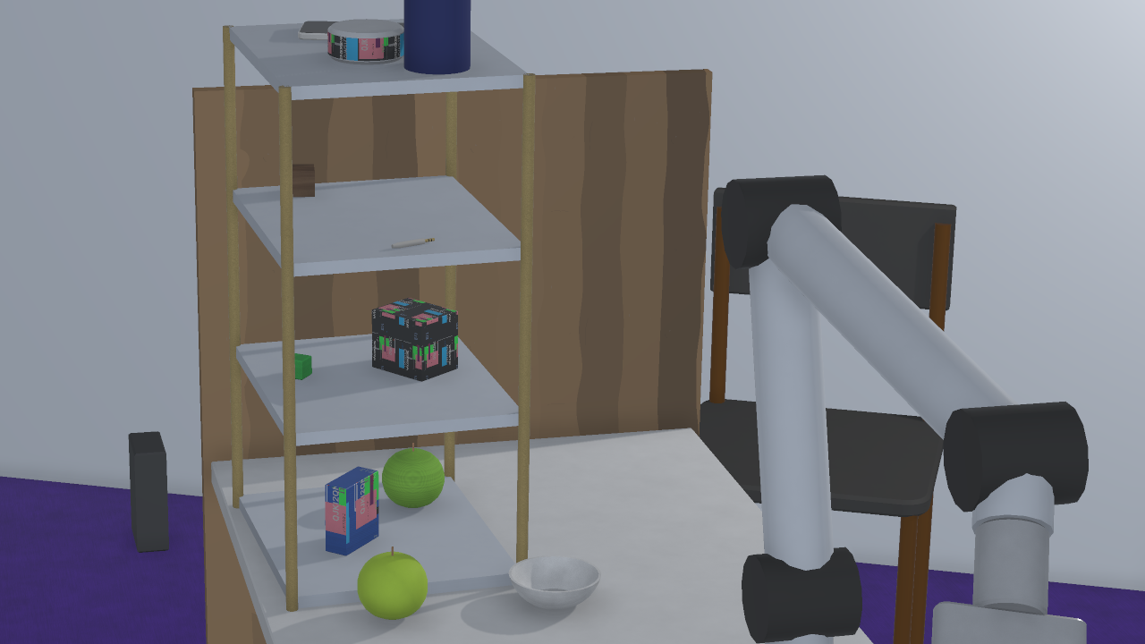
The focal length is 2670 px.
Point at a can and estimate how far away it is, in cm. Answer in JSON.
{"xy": [366, 41], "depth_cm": 290.6}
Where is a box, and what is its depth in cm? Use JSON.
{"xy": [415, 339], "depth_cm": 309.2}
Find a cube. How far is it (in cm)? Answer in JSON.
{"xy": [303, 180], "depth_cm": 312.2}
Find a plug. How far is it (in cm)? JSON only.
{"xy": [411, 242], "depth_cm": 293.9}
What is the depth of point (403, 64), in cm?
292.1
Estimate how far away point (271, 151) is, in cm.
331.9
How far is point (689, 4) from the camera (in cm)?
499.5
